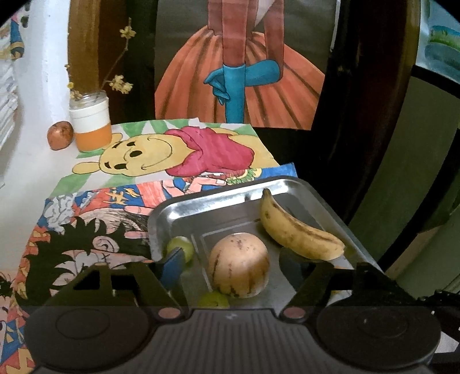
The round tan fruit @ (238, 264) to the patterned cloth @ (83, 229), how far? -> About 19.4 centimeters.
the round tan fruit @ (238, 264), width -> Best guess: 4.7 centimeters.
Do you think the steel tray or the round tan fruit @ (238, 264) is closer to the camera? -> It's the round tan fruit.
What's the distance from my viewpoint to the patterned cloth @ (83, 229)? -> 21.1 centimeters or so.
